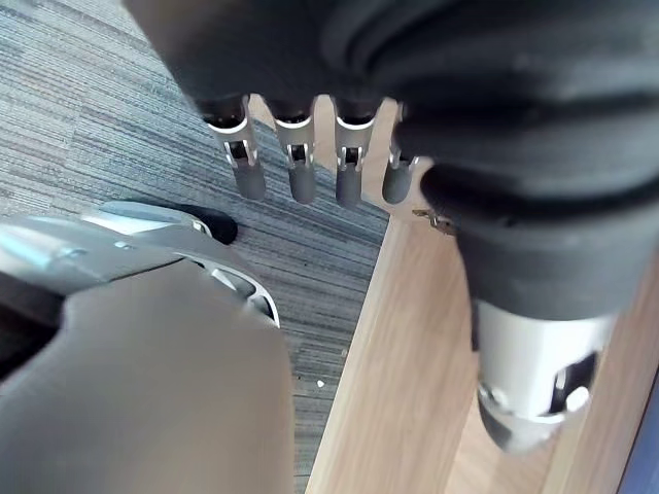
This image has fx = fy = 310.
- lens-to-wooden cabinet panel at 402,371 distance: 71.1 centimeters
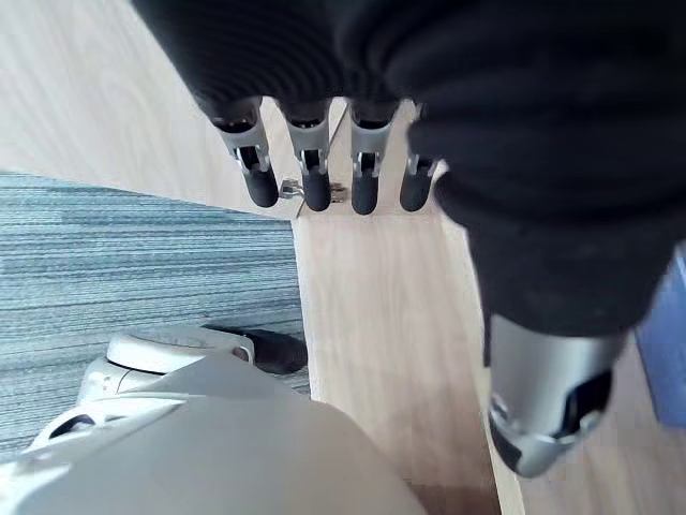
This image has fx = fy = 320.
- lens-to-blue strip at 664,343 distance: 20.9 centimeters
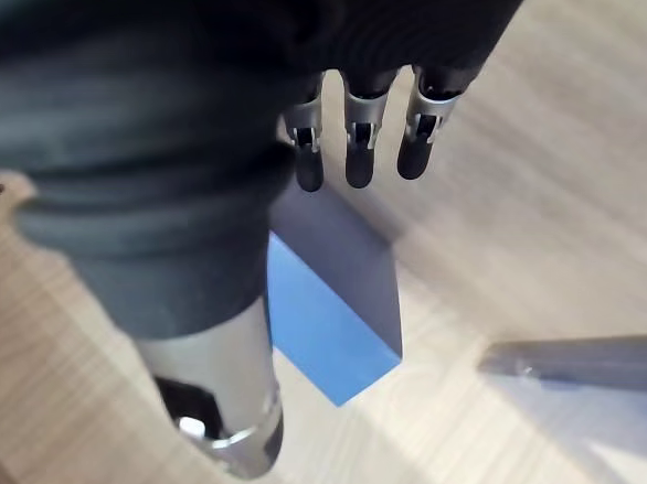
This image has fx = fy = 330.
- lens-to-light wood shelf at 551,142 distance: 13.4 centimeters
